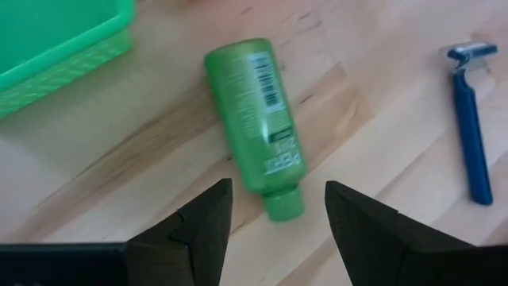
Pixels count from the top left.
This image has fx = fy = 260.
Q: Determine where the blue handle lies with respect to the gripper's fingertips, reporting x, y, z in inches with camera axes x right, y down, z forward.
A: (5.3, -1.7, 2.5)
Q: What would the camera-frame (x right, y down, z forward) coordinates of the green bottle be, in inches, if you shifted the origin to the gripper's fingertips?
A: (-0.6, -2.1, 0.7)
